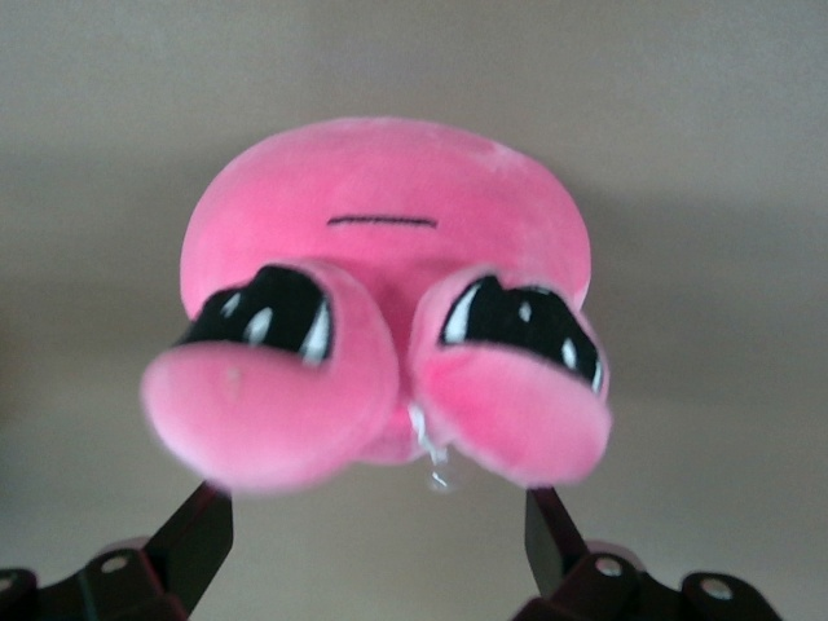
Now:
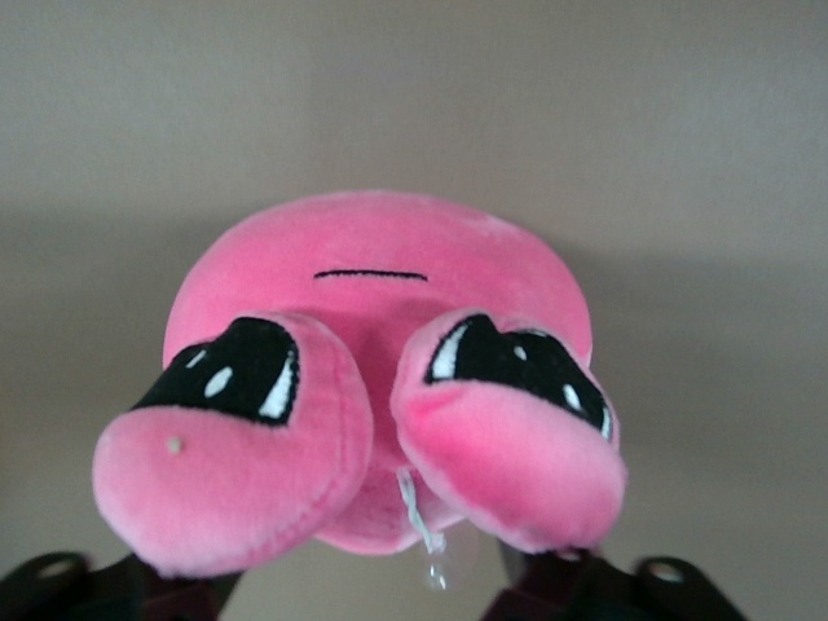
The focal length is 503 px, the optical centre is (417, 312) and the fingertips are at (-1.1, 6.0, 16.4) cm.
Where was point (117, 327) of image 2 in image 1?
[128, 259]
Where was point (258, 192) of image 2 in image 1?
[260, 114]
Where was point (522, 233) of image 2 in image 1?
[528, 164]
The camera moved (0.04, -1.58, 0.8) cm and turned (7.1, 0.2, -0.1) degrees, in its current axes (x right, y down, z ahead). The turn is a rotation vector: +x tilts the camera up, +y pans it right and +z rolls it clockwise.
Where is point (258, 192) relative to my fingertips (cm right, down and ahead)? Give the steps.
In image 1: (260, 114)
Lens distortion: small
Without the rotation = (260, 114) rotated by (-7.1, -0.2, 0.1) degrees = (265, 183)
Shift in y = 183 - 192 = -9 px, too small to triangulate
Depth ≈ 27.8 cm
Right of the camera = (x - centre x) × depth / focal length = (258 - 417) × 27.8 / 503 = -8.8 cm
Down from the camera = (y - centre y) × depth / focal length = (192 - 312) × 27.8 / 503 = -6.6 cm
Offset = (right, down, depth) - fingertips = (-8.8, -6.6, 27.8) - (-1.1, 6.0, 16.4) = (-7.7, -12.6, 11.4) cm
Between the fingers? no
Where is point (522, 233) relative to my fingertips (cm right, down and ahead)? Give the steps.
In image 1: (528, 164)
Lens distortion: small
Without the rotation = (528, 164) rotated by (-7.1, -0.2, 0.1) degrees = (523, 230)
Shift in y = 230 - 233 = -3 px, too small to triangulate
Depth ≈ 22.6 cm
Right of the camera = (x - centre x) × depth / focal length = (522 - 417) × 22.6 / 503 = 4.7 cm
Down from the camera = (y - centre y) × depth / focal length = (233 - 312) × 22.6 / 503 = -3.5 cm
Offset = (right, down, depth) - fingertips = (4.7, -3.5, 22.6) - (-1.1, 6.0, 16.4) = (5.8, -9.5, 6.2) cm
Between the fingers? no
